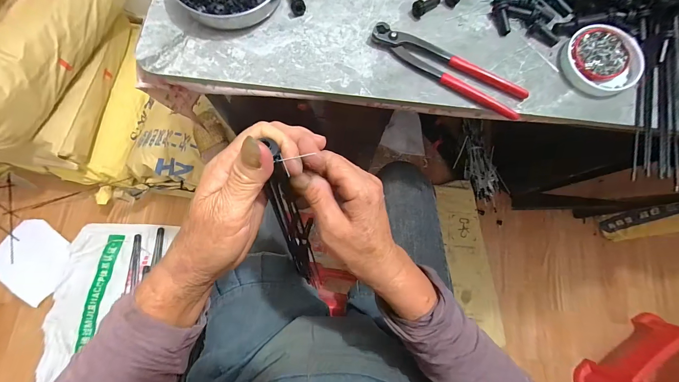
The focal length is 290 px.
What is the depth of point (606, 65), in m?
0.355
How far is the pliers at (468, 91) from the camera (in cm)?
35.0
